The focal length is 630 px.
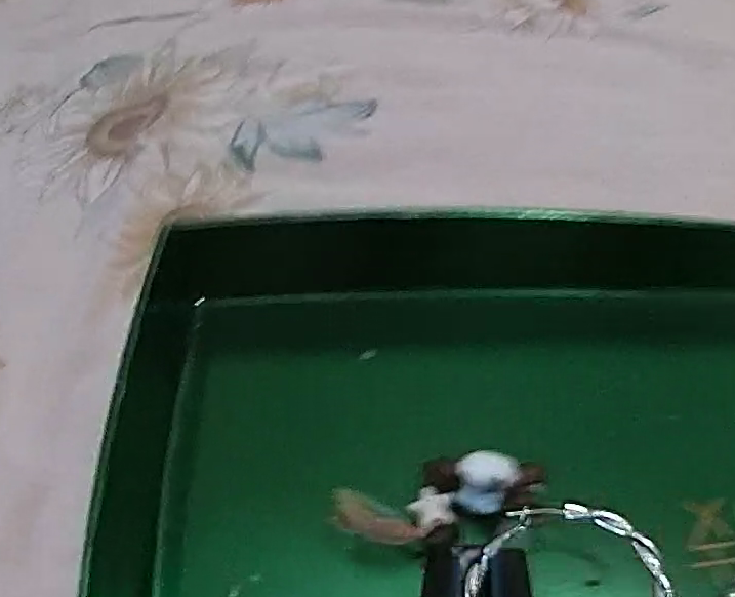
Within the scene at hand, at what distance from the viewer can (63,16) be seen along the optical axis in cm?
45.4

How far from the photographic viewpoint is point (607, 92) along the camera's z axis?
30.0 centimetres

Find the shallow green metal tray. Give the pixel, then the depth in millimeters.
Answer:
(547, 265), 190 millimeters

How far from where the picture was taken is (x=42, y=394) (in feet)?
0.62

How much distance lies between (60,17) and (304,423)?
467 millimetres

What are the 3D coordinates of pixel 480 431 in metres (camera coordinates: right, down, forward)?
(0.030, 0.036, 0.166)

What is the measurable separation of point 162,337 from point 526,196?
147 mm

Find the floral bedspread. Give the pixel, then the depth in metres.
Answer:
(383, 49), 0.336 metres

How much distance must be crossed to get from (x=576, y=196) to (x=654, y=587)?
0.16 meters

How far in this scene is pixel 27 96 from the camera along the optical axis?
13.80 inches

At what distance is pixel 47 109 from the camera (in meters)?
0.33

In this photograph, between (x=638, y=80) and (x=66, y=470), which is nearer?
(x=66, y=470)

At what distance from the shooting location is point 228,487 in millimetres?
159

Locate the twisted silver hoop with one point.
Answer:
(650,583)

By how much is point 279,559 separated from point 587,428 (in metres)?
0.09

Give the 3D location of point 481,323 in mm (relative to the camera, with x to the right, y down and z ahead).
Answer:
(35, 8, 191)

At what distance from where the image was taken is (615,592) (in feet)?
0.43

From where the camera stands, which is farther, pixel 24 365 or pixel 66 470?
pixel 24 365

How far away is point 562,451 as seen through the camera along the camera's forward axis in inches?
6.33

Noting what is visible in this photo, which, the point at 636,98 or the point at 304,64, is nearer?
the point at 636,98
